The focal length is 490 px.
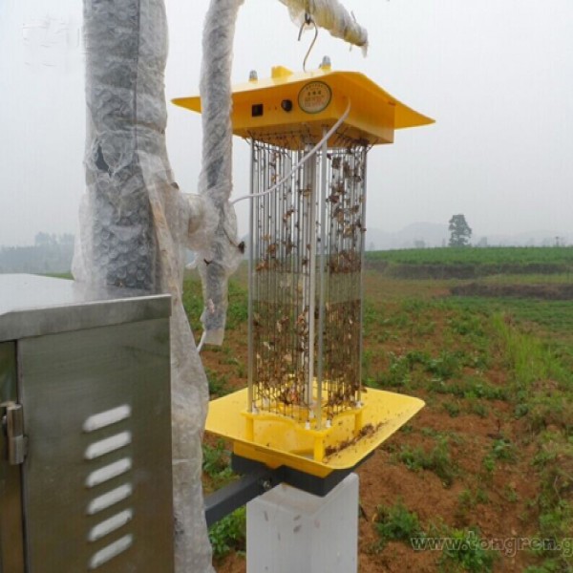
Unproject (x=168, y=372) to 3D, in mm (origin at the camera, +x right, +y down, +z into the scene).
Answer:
(-248, 181, 1028)

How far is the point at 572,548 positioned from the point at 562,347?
5749 millimetres

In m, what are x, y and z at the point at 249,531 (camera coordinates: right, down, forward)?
(-0.17, 1.11, 2.22)

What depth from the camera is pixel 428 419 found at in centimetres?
509

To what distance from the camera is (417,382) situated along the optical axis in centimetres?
611

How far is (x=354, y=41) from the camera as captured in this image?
2.18m

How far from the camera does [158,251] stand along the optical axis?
3.98 feet

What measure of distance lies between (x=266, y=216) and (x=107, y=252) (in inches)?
38.4

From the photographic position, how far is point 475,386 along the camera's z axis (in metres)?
5.83

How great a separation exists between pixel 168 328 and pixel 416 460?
11.8 ft

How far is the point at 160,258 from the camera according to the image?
1.20 metres

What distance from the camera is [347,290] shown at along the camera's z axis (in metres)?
2.18

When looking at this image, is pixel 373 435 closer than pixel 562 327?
Yes

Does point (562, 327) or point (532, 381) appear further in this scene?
point (562, 327)

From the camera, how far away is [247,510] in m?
2.22

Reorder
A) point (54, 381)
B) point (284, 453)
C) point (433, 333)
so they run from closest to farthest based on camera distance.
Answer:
point (54, 381), point (284, 453), point (433, 333)

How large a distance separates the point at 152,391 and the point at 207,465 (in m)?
3.13

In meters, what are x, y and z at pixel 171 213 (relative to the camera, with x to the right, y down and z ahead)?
(-0.30, -0.19, 1.26)

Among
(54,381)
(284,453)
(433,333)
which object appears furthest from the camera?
(433,333)

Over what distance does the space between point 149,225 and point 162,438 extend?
51 cm

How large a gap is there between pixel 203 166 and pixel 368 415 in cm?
134

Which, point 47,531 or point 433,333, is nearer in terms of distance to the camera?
point 47,531

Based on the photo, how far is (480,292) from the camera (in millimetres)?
16438
